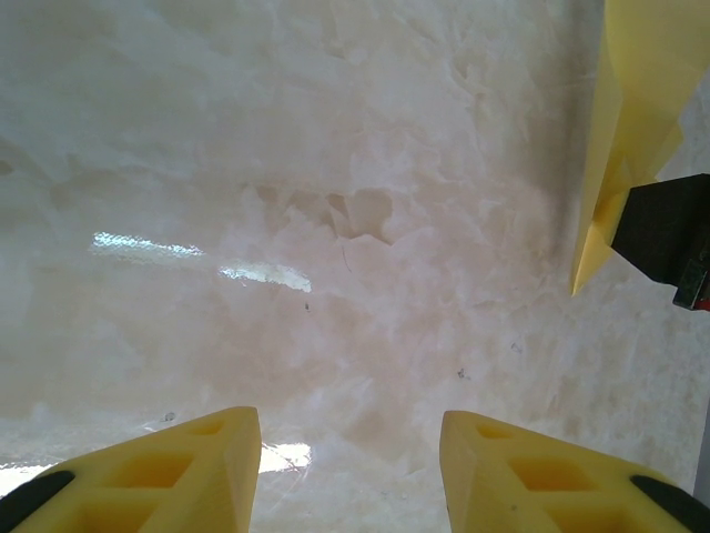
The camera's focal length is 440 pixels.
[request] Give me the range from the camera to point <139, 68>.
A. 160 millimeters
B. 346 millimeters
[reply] A
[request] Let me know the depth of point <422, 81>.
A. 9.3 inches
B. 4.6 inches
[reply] A
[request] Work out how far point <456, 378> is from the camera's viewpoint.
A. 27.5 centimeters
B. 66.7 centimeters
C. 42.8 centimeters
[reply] A
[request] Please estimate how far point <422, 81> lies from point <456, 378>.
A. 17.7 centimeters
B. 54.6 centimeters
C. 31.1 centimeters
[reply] A
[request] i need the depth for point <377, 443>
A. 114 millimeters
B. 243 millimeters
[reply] B
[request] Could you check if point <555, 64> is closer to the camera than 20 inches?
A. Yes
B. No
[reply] A
